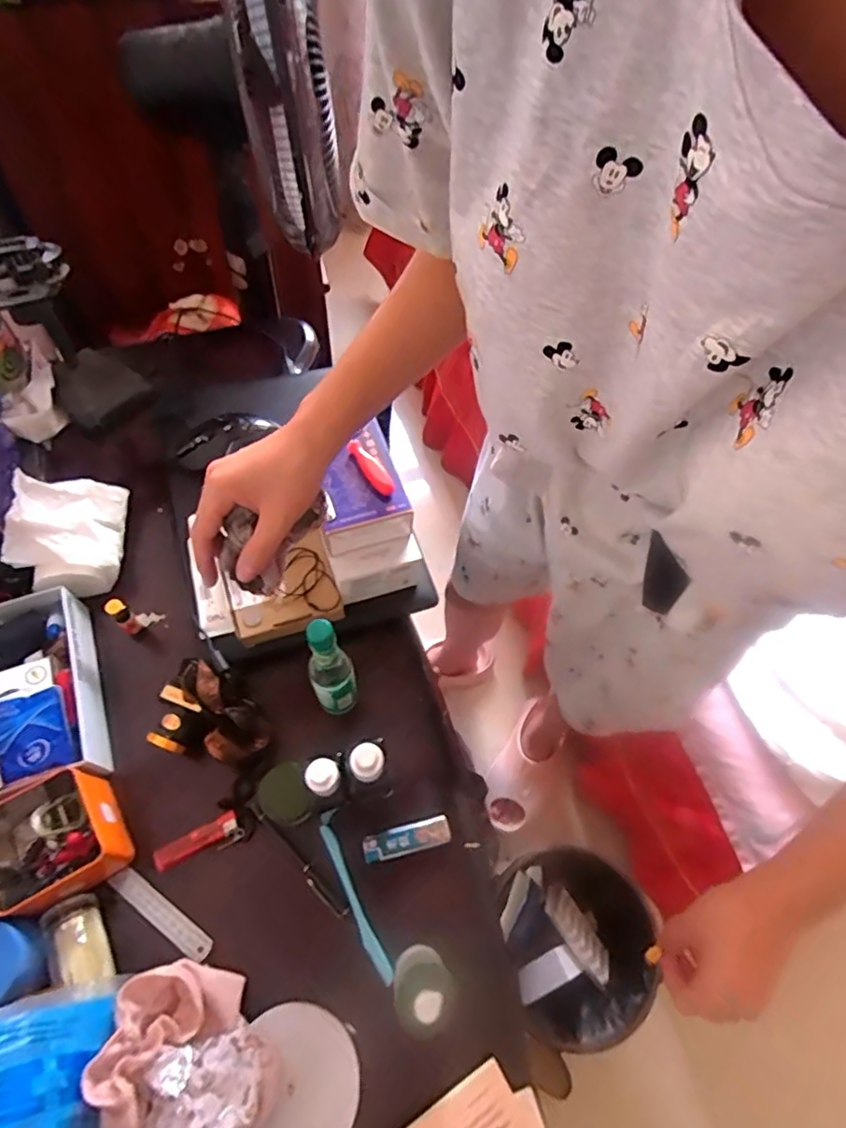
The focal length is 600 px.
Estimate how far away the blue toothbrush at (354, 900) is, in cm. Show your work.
Opposite edges: (320, 817), (390, 986)
Actual span parallel to the image plane ~ 16.7 cm
Apparent span = sqrt((390 - 320)**2 + (986 - 817)**2) = 183 px
Distance from the camera = focal length * actual span / apparent span = 600 * 16.7 / 183 = 54.8 cm
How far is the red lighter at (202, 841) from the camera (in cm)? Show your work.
Opposite edges: (153, 859), (237, 822)
Actual span parallel to the image plane ~ 8.5 cm
Apparent span = sqrt((237 - 153)**2 + (859 - 822)**2) = 92 px
Distance from the camera = focal length * actual span / apparent span = 600 * 8.5 / 92 = 55.4 cm
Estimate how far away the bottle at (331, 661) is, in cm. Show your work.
Opposite edges: (314, 619), (344, 715)
Actual span parallel to the image plane ~ 8.9 cm
Apparent span = sqrt((344 - 314)**2 + (715 - 619)**2) = 101 px
Distance from the camera = focal length * actual span / apparent span = 600 * 8.9 / 101 = 52.9 cm
